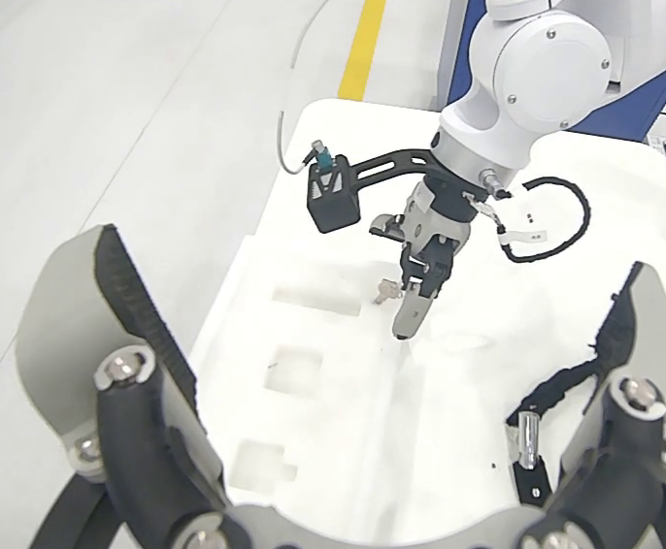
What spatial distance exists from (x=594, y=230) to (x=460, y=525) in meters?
0.420

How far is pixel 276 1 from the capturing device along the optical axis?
6.941ft

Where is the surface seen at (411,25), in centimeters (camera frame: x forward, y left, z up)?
(200.9, -34.9, 113.1)

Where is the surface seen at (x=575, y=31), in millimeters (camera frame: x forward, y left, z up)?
(259, -148, 149)

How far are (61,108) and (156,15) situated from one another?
2.257 feet

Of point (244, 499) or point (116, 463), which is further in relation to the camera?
point (244, 499)

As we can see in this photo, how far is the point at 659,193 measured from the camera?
2.087 feet

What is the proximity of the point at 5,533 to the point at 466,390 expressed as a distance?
1007mm

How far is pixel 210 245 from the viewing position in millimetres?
1355

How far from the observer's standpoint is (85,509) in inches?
3.36

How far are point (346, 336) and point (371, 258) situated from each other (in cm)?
12.9

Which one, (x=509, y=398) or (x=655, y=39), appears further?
(x=509, y=398)

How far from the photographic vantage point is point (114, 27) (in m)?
2.003

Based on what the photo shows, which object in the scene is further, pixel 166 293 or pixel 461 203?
pixel 166 293

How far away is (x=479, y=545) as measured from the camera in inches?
2.41

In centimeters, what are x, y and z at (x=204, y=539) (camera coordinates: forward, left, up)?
(6.4, 1.7, -3.5)

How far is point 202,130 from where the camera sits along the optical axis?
1.624 metres

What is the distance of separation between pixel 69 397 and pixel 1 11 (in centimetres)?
275.4

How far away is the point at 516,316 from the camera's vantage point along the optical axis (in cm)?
53.4

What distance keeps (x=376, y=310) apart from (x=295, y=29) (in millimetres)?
1864

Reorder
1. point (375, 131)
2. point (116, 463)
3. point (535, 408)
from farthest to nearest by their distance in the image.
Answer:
point (375, 131) > point (535, 408) > point (116, 463)

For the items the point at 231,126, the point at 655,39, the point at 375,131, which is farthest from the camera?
the point at 231,126

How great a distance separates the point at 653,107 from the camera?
1200 mm
